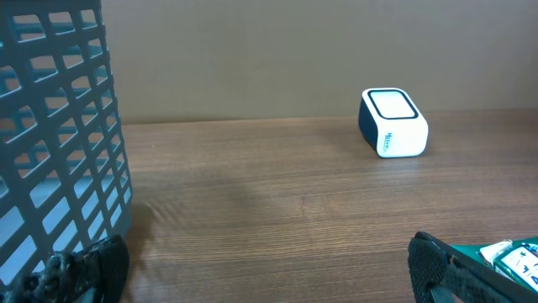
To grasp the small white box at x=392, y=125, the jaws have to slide right.
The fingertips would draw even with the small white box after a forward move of 35.1 centimeters.
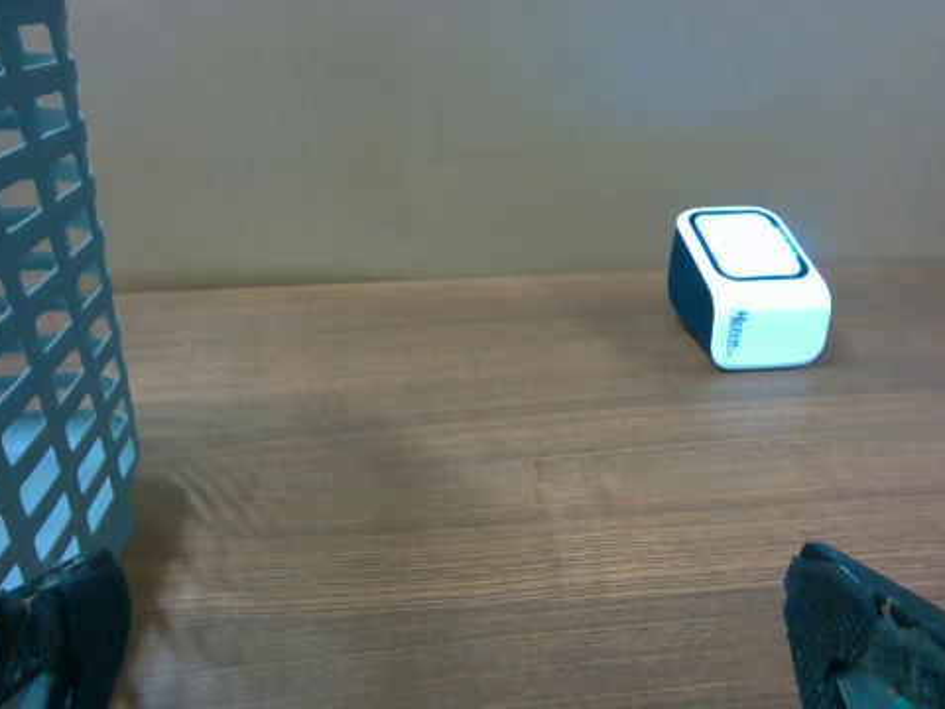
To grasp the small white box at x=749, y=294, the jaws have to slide right.
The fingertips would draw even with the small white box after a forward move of 35.3 centimeters.
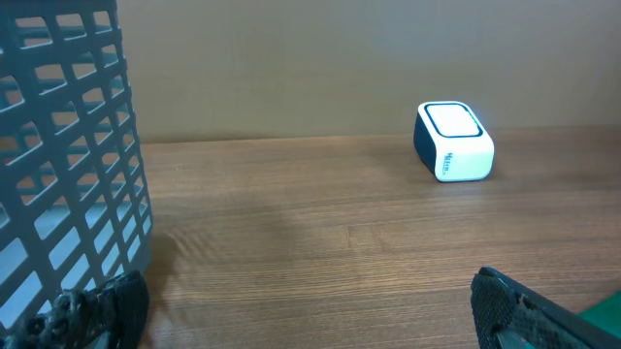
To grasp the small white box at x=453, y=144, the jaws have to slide right.
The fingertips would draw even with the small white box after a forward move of 35.3 centimeters.
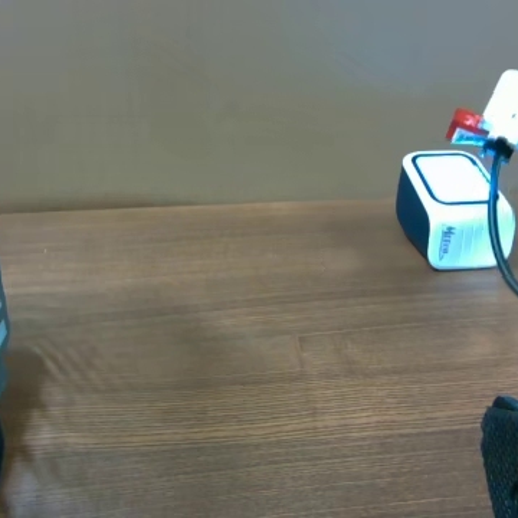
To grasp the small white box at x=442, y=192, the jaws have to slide right.
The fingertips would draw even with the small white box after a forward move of 38.5 centimeters.
